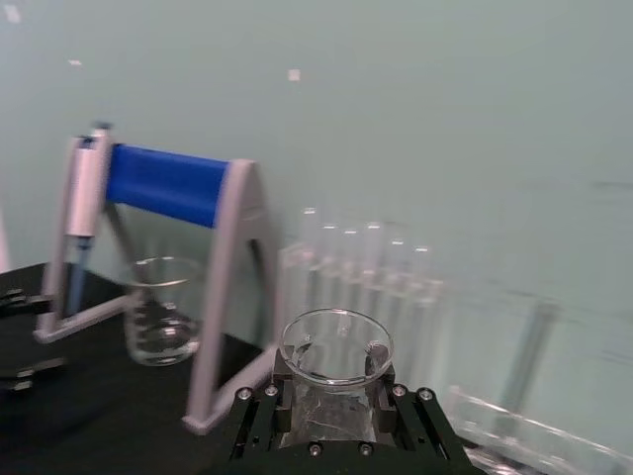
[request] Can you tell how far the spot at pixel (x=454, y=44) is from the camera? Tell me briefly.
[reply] Roughly 33.4 cm from the viewpoint.
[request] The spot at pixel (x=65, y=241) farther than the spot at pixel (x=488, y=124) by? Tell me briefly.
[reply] It's 16.5 cm deeper.
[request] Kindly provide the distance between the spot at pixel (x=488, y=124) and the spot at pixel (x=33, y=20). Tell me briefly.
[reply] That's roughly 74.5 cm.
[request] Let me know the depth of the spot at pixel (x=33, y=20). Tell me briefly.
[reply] The spot at pixel (x=33, y=20) sits about 64.8 cm away.
